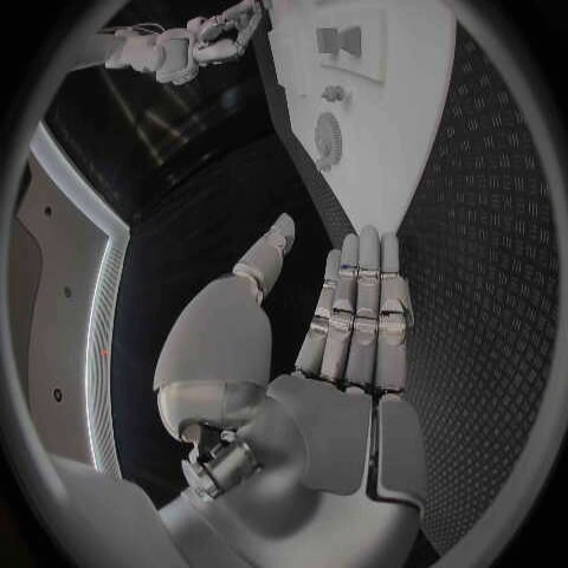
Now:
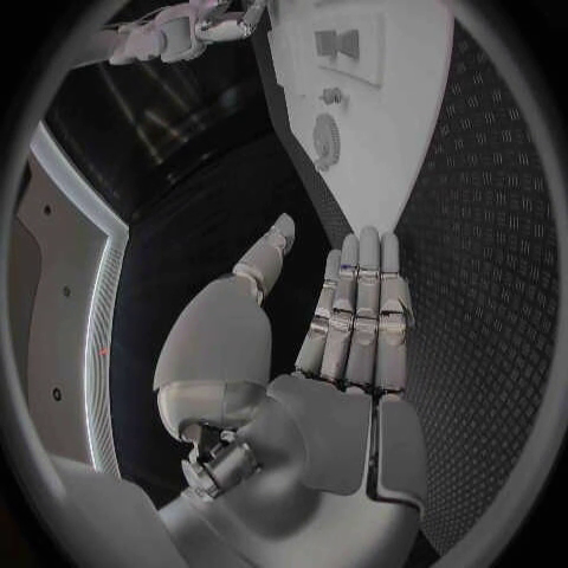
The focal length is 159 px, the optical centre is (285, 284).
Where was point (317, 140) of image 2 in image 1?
[319, 139]
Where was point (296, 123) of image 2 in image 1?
[297, 123]
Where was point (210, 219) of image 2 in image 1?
[211, 219]
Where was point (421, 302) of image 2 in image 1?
[425, 304]
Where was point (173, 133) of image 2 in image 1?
[174, 133]
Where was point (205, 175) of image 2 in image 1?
[206, 176]
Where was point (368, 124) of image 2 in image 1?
[371, 123]
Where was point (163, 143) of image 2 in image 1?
[164, 144]
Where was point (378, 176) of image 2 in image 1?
[381, 176]
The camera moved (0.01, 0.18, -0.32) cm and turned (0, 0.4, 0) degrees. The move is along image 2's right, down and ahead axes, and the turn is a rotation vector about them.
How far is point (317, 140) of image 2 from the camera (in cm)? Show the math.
Same point in image 1: (319, 139)
Lens distortion: too large to triangulate
Depth ≈ 20.1 cm
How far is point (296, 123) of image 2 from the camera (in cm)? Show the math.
Same point in image 1: (297, 123)
Lens distortion: small
Without the rotation = (297, 123) rotated by (0, -0.4, 0) degrees = (296, 123)
Parallax in x = 296 - 296 = 0 px, too small to triangulate
Depth ≈ 30.6 cm
